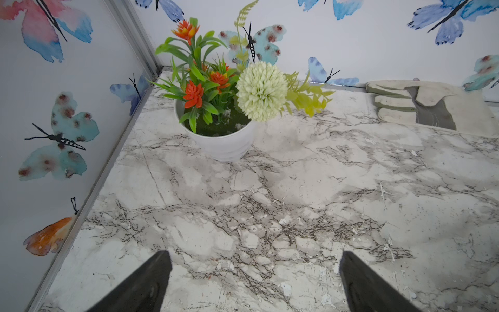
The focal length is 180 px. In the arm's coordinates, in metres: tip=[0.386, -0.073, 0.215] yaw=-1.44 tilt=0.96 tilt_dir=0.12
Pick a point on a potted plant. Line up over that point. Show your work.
Potted plant: at (226, 99)
Going straight down, the gripper lands at: (249, 259)
Gap right in the picture ≈ -0.032 m
Gap up in the picture ≈ 0.172 m
Picture right, in the arm's axes = (cos(yaw), sin(yaw)) = (cos(-1.44), sin(-1.44)) = (0.130, -0.991)
Picture up, in the arm's axes = (-sin(yaw), cos(yaw)) = (0.991, 0.130)
Move = gap right * picture right + gap up * picture up = -0.032 * (0.130, -0.991) + 0.172 * (0.991, 0.130) = (0.166, 0.054) m
Goal = tip + move = (0.386, -0.073) + (0.166, 0.054) = (0.552, -0.019) m
Length of the move = sqrt(0.166^2 + 0.054^2) = 0.175 m
Lined up already (within 0.02 m)? 0.175 >= 0.02, so no
